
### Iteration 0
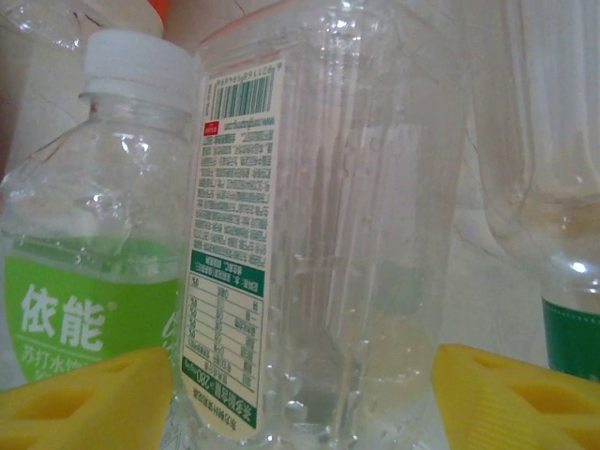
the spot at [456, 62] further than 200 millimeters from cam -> No
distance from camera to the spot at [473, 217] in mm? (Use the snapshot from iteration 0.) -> 120 millimeters

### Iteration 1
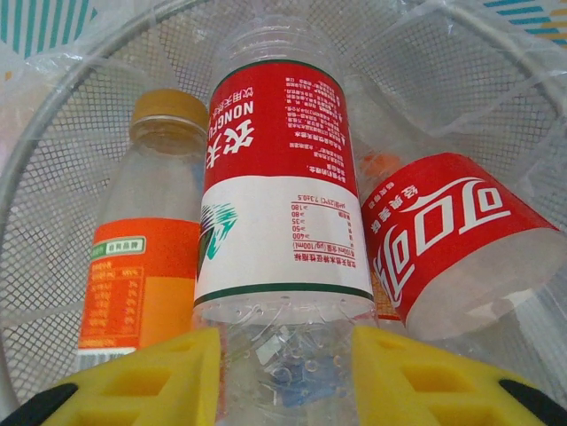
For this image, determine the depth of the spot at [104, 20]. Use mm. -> 172 millimeters
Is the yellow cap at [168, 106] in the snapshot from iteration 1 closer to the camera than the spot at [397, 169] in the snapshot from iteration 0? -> No
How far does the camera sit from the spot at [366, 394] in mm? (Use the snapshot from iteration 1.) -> 77 millimeters
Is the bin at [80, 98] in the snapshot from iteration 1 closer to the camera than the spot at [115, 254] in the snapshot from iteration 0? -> No
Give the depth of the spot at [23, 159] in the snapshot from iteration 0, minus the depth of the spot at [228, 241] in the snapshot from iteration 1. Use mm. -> 56 millimeters
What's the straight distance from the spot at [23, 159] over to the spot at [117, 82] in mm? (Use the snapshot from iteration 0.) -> 91 millimeters
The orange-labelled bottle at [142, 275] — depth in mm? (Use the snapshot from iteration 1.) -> 129 millimeters
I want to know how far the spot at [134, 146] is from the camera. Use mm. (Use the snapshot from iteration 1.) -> 165 millimeters
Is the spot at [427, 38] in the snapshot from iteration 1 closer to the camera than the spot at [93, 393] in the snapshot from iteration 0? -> No
